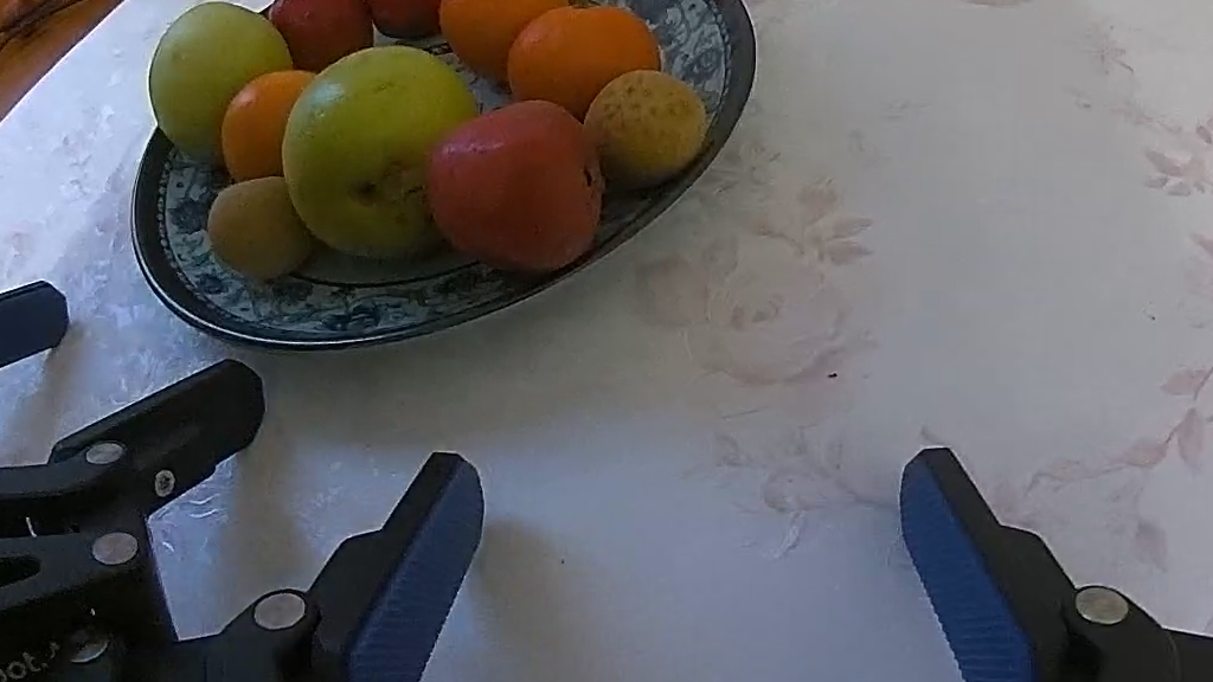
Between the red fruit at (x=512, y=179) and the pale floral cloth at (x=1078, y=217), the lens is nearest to the red fruit.
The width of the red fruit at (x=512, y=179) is 3 centimetres.
